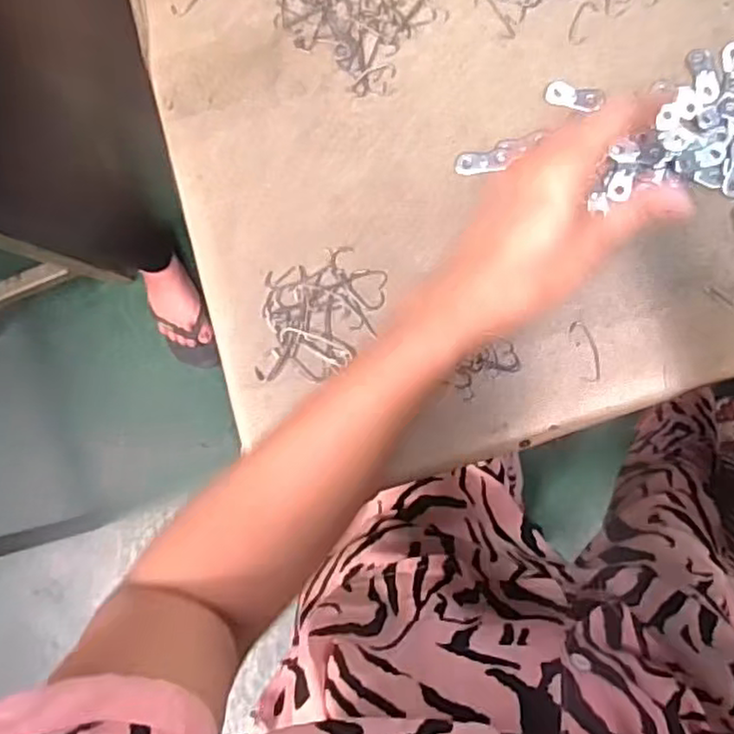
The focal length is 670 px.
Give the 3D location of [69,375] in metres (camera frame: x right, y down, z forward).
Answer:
(-0.555, 0.012, 1.412)

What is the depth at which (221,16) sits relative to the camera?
1.607 feet

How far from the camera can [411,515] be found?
57.6cm

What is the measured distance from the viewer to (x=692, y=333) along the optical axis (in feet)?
1.317

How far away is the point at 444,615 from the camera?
441mm

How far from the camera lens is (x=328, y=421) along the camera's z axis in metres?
0.324

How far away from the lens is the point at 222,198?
18.78 inches

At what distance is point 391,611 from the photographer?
470mm

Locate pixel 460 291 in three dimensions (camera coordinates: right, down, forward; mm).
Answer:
(44, -35, 302)

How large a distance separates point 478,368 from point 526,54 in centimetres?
21.7

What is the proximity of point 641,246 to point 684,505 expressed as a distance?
37.9 cm

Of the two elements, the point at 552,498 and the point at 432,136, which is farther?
the point at 552,498

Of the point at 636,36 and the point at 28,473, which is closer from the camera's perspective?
the point at 636,36

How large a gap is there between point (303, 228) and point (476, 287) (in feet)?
0.655

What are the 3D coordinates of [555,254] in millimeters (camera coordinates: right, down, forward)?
(85, -50, 287)

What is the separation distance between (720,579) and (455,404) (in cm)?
36.2

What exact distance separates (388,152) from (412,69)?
0.198ft

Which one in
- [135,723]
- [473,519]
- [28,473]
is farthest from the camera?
[28,473]

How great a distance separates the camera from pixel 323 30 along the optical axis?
471 millimetres

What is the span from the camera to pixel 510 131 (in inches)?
17.20

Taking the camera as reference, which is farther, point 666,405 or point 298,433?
point 666,405

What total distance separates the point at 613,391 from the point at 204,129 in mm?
331

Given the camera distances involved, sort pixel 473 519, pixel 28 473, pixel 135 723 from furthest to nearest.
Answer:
pixel 28 473, pixel 473 519, pixel 135 723
